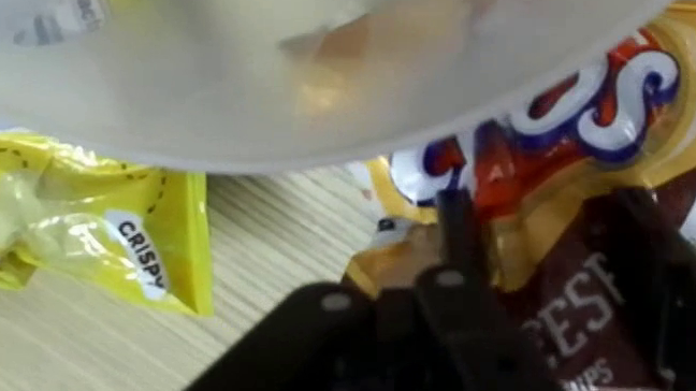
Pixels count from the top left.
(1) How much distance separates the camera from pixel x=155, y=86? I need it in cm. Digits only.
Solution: 15.7
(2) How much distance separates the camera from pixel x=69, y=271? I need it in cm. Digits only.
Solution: 20.8
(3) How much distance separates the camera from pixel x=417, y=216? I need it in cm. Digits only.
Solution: 17.4
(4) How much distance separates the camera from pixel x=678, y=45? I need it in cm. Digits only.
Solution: 15.0
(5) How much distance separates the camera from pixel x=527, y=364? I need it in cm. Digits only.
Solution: 9.8
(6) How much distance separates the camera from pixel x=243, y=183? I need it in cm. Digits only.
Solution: 22.7
